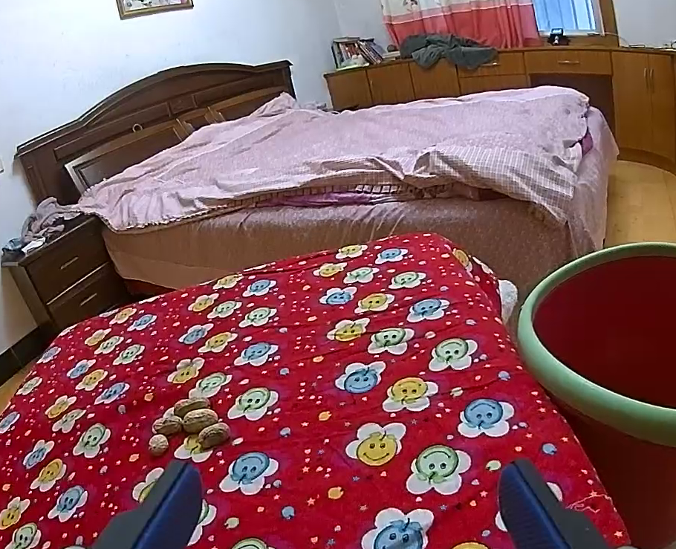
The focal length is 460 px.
If I'm looking through this camera, how far away is pixel <451, 258>?
(1) 0.50 m
(2) 0.92 m
(3) 3.11 m
(4) 1.70 m
(1)
depth check: pixel <574, 269> beyond pixel <211, 169>?
(1) No
(2) Yes
(1)
distance from camera to pixel <431, 25>?
(1) 1.98 m
(2) 5.42 m
(3) 3.28 m
(3)
What distance separates pixel <38, 462> from the camera?
(1) 0.17 m
(2) 0.09 m
(3) 0.33 m
(4) 0.04 m
(3)
What's the z-distance of pixel <82, 255> from the camera?
(1) 1.81 m
(2) 16.39 m
(3) 7.86 m
(4) 3.77 m
(1)
